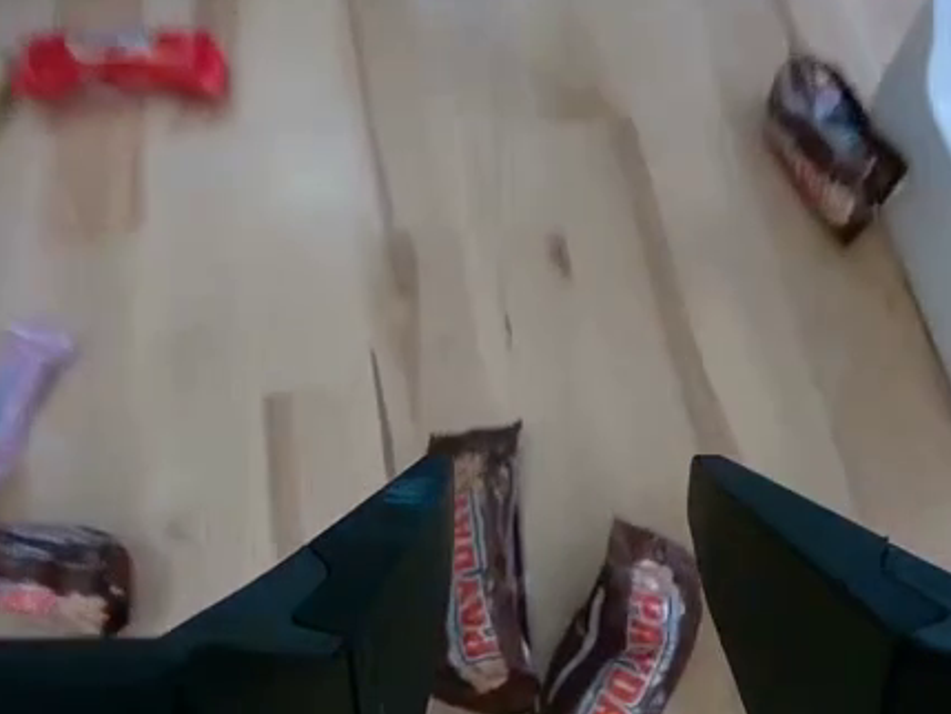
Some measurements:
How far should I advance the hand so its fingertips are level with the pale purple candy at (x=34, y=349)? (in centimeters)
Approx. 16.5 centimeters
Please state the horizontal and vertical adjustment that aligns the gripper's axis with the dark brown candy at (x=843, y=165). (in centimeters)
Right by 12.1 centimeters; up by 3.4 centimeters
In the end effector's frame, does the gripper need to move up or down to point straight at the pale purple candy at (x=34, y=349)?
Down
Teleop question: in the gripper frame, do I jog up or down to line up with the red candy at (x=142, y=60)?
Up
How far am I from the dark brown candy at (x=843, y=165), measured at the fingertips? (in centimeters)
Approx. 24.7 centimeters
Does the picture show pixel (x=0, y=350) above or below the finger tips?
Above
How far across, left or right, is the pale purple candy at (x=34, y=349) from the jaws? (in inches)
Left by 7.9 inches
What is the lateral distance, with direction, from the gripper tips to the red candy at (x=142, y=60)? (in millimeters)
Left by 176 millimeters
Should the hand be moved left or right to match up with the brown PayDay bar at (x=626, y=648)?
Right
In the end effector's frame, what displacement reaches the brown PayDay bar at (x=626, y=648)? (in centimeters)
Right by 2.2 centimeters; down by 10.7 centimeters; forward by 9.0 centimeters
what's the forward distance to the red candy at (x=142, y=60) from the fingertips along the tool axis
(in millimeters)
Approx. 241 millimeters
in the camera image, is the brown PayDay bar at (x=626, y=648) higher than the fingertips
No
